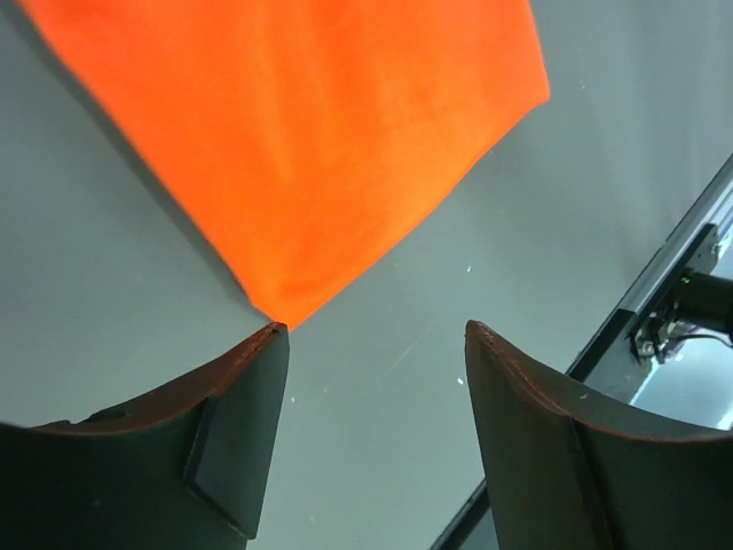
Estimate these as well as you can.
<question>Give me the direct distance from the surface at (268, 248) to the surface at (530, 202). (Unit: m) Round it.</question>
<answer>roughly 0.22 m</answer>
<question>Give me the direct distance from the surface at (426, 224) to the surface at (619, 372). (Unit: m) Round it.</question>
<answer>roughly 0.36 m</answer>
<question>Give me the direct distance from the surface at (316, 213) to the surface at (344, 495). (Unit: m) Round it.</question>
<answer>roughly 0.20 m</answer>
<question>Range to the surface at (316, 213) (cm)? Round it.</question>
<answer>That's 22 cm.</answer>
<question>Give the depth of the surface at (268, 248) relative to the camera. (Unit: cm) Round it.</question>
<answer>Looks like 21 cm.</answer>
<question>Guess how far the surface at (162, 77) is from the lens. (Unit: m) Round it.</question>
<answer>The depth is 0.17 m.</answer>
